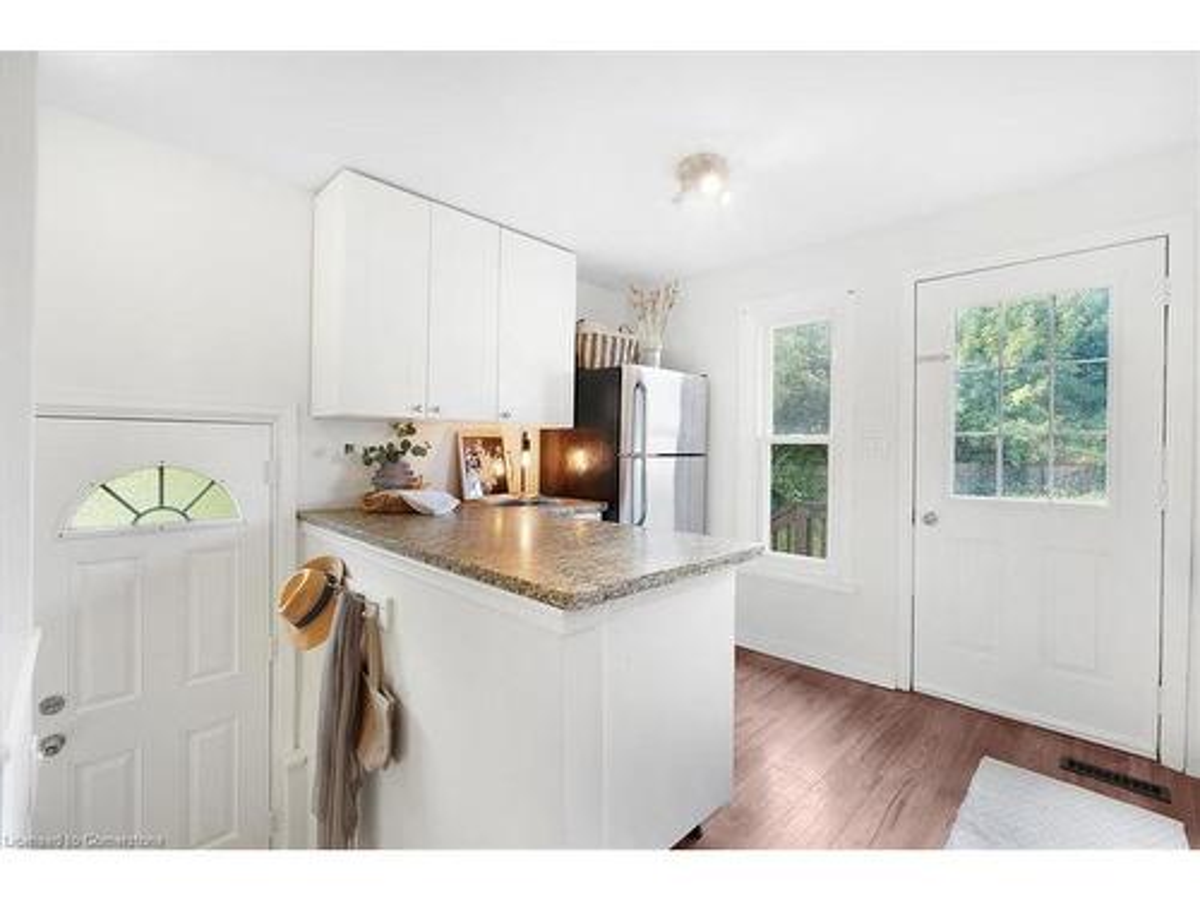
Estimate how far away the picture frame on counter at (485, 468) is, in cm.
293.1
